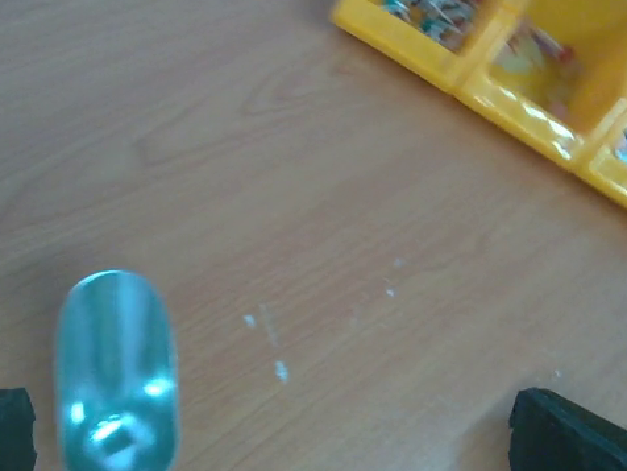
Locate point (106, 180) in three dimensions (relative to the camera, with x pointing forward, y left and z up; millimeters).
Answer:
(344, 143, 38)

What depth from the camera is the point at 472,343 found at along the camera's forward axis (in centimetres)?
38.6

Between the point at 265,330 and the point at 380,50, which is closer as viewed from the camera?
the point at 265,330

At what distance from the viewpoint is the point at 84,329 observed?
25.0 cm

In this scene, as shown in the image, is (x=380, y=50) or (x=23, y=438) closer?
(x=23, y=438)

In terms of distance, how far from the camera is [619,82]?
0.445 m

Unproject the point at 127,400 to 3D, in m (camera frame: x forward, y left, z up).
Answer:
(0.260, 0.097, -0.086)

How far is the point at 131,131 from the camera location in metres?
0.366

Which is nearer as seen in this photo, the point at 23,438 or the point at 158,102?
the point at 23,438

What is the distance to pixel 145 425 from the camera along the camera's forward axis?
0.261 meters

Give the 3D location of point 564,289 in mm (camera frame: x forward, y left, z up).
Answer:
(434, -202, -44)

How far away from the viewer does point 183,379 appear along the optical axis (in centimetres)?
30.9

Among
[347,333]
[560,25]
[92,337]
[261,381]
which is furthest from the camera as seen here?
[560,25]

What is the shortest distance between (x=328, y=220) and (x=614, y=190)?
25.1cm

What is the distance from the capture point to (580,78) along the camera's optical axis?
0.523 meters

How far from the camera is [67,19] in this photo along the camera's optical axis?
15.24 inches

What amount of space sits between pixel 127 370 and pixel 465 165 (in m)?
0.326

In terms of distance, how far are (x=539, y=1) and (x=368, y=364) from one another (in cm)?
40.6

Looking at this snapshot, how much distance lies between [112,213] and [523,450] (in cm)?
30.3

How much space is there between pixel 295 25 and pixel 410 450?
1.170 ft

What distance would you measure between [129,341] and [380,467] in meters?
0.177

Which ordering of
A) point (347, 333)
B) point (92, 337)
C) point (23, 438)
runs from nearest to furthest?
point (23, 438), point (92, 337), point (347, 333)

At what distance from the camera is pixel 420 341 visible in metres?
0.373
